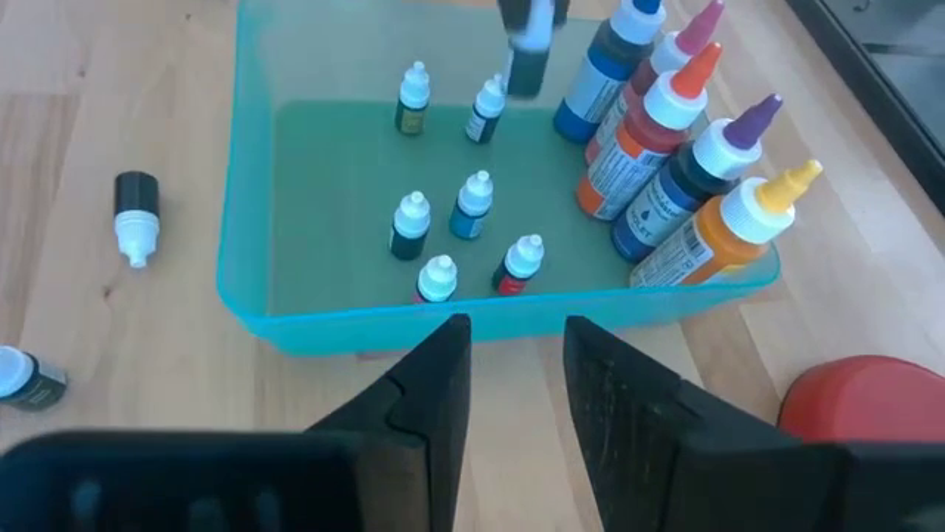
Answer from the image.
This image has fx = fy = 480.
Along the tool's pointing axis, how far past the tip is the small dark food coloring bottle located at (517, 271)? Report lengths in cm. roughly 12.9 centimetres
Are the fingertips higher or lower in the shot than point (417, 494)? higher
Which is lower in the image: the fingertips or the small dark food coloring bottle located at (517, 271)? the fingertips
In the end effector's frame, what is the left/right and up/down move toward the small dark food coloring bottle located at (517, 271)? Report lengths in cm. 1.3 centimetres right, then 3.2 centimetres down
